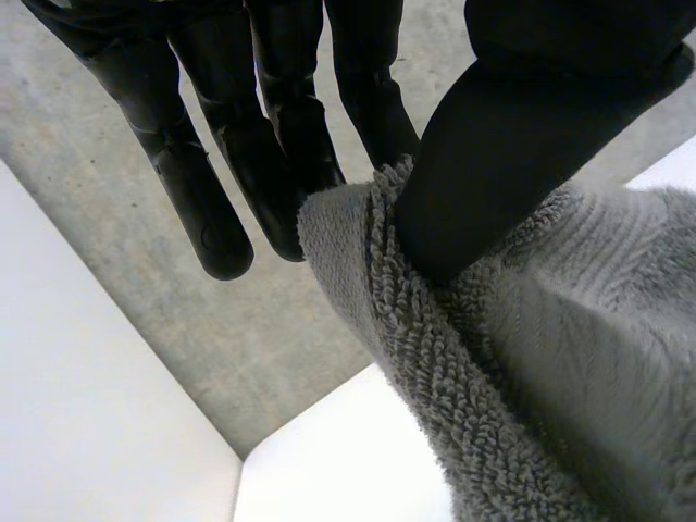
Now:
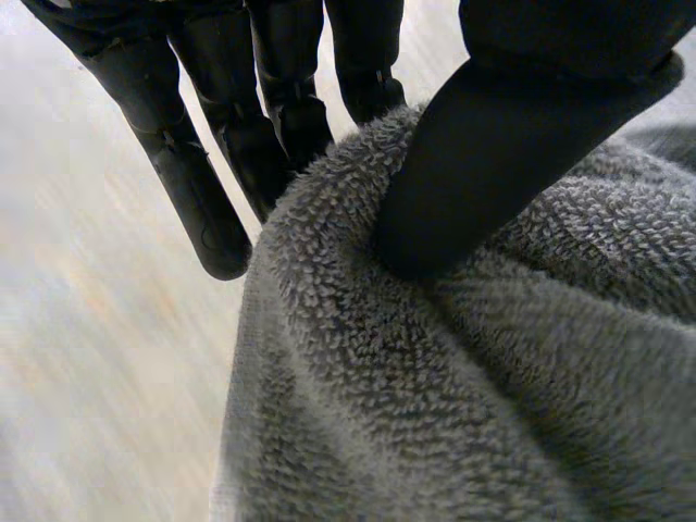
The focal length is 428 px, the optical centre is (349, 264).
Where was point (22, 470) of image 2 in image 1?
[181, 272]
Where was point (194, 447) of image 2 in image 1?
[277, 267]
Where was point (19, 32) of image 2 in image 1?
out of view
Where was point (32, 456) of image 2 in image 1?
[185, 265]
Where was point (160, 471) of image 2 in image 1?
[258, 279]
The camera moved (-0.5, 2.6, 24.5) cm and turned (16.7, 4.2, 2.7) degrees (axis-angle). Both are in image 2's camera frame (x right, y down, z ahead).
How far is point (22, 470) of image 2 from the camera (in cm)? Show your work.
In image 1: (181, 272)
Lens distortion: small
With the camera's turn undone = (181, 272) rotated by (-16.7, -4.2, -2.7) degrees = (137, 413)
Parallax in x = 137 - 22 = 115 px
Pixels from centre = 137 - 349 = -212 px
Depth = (focal length · move right - pixels from centre · move ahead) / parallax = (428 · (-0.5) - (-212) · 24.5) / 115 = (-214 - (-5194)) / 115 = 4980 / 115 = 43.3 cm
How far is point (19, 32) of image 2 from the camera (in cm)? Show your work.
In image 1: out of view, so can't triangulate
Depth by eye ≈ 50.6 cm
